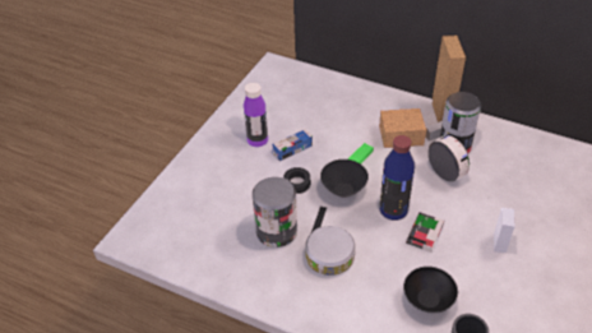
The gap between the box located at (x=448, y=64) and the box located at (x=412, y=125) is 0.042m.
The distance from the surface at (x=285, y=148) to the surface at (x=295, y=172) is 0.058m.
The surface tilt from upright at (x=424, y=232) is 90°.
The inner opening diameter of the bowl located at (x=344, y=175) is 0.088m.
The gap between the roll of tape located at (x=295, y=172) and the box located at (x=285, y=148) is 0.042m.
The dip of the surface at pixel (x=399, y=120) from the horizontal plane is 0°.
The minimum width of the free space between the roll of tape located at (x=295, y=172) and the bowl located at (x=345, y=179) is 0.027m.
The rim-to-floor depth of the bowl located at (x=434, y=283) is 0.028m.
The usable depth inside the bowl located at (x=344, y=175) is 0.039m.
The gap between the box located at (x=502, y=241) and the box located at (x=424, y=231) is 0.089m.
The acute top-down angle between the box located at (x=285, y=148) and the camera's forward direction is 59°.
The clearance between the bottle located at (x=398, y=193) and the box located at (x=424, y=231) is 0.019m.
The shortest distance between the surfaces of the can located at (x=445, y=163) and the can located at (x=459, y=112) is 0.015m.
